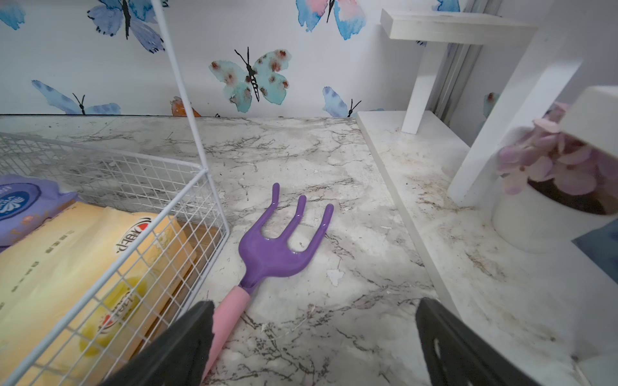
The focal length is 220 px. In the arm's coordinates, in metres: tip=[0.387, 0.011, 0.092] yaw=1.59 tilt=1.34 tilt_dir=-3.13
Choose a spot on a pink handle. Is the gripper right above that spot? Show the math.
Pink handle: at (228, 312)
Going straight down, the gripper lands at: (306, 370)
Offset right in the picture: about -0.058 m
Offset up in the picture: about 0.027 m
Picture right, in the arm's axes = (cos(yaw), sin(yaw)) = (cos(1.59), sin(1.59)) = (-0.019, 1.000)
Picture up, in the arm's axes = (-sin(yaw), cos(yaw)) = (-1.000, -0.019)
Move = offset right * picture right + offset up * picture up = -0.058 * (-0.019, 1.000) + 0.027 * (-1.000, -0.019) = (-0.026, -0.059) m
Goal = tip + move = (0.387, 0.011) + (-0.026, -0.059) = (0.361, -0.048) m
Length of the move = sqrt((-0.026)^2 + (-0.059)^2) = 0.064 m
Lined up (within 0.02 m)? 0.064 >= 0.02, so no
